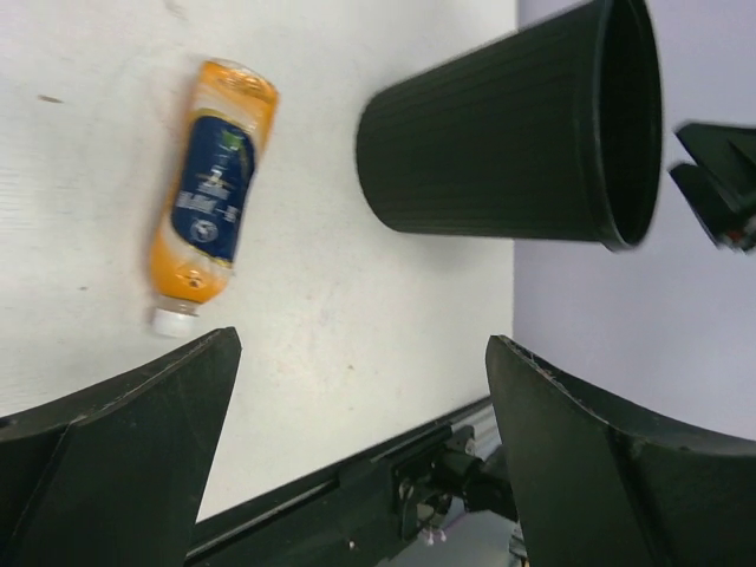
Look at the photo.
Would the orange bottle be close enough for the gripper if its fingertips can move just 40 centimeters? Write 1 for yes and 0 for no. -> 1
Is the dark blue label within 32 centimeters of the gripper's fingertips by straight-line distance? Write 1 for yes and 0 for no. -> 1
